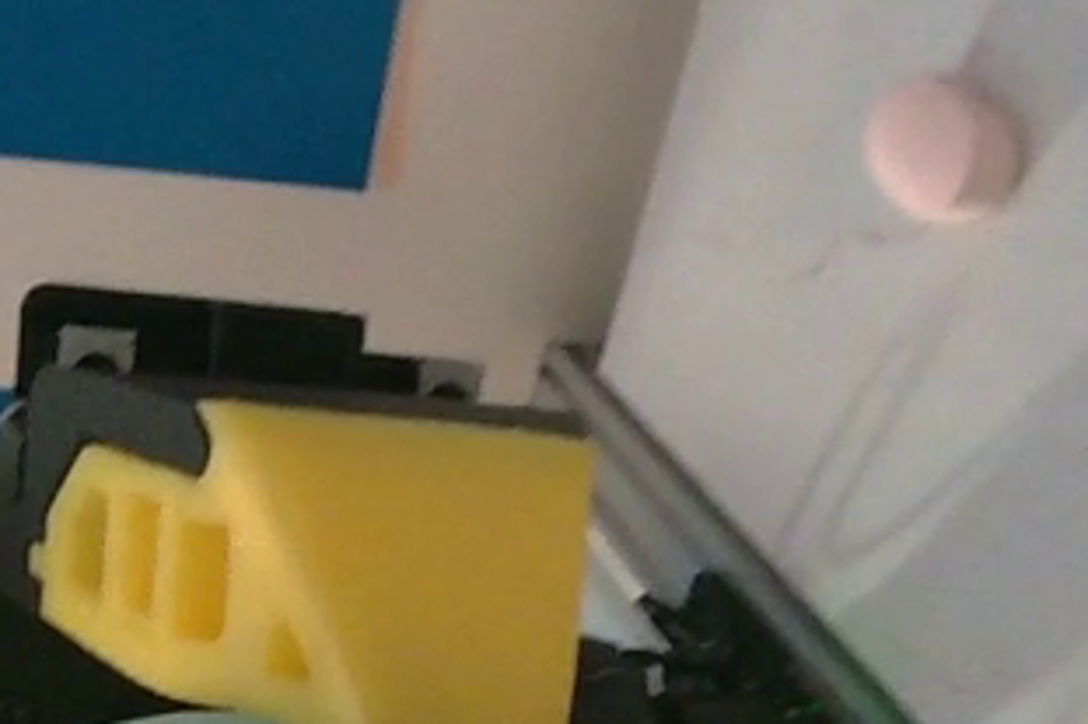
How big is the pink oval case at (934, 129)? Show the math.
Real size ≈ 5.4 cm
Edge pixels: (910, 80), (979, 218)
Size in the image = √((979 − 910)² + (218 − 80)²) = 154 px
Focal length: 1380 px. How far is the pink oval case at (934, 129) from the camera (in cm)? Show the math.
Depth = focal length × real size ÷ size in the image = 1380 × 5.4 ÷ 154 = 48.4 cm
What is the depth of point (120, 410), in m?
0.127
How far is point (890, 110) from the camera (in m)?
0.477
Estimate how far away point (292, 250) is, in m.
0.719
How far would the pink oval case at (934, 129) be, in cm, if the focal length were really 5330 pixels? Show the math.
Depth = focal length × real size ÷ size in the image = 5330 × 5.4 ÷ 154 = 186.9 cm
